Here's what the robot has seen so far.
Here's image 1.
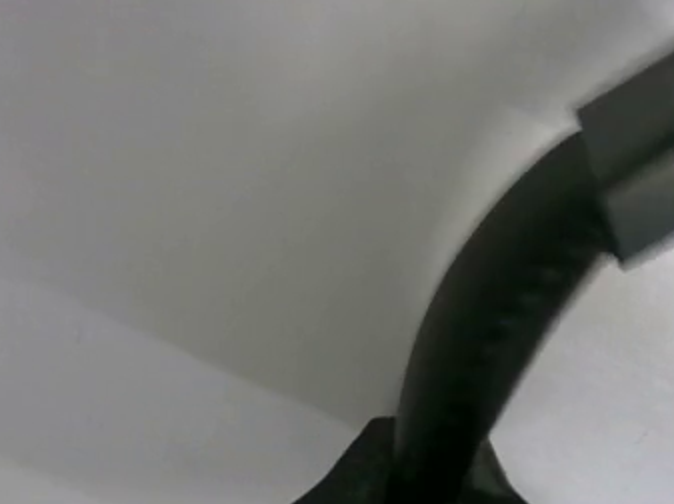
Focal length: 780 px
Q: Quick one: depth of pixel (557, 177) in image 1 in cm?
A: 9.4 centimetres
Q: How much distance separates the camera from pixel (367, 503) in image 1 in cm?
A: 9.9 centimetres
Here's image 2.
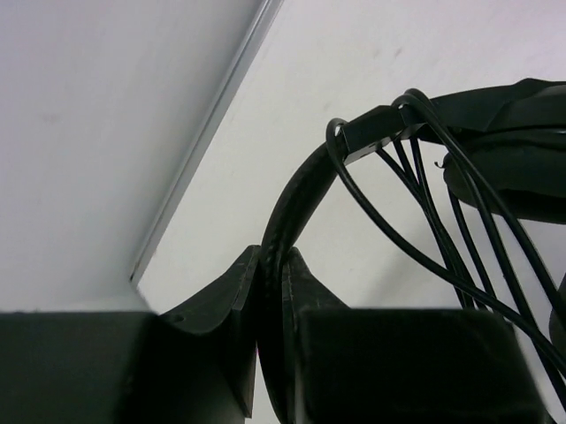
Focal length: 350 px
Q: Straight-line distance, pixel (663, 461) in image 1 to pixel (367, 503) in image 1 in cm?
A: 8.0 centimetres
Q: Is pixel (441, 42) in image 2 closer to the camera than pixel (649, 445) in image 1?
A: no
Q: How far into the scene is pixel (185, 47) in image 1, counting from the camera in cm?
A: 14.2 centimetres
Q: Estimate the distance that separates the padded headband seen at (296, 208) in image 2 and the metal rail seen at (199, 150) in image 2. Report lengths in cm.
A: 50.9 centimetres
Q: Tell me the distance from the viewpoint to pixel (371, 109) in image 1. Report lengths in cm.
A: 13.8 centimetres
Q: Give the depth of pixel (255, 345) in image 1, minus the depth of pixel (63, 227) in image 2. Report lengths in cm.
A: -40.1 centimetres
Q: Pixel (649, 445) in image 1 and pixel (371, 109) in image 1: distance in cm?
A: 8.5 centimetres
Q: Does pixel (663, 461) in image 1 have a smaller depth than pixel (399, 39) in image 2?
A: yes
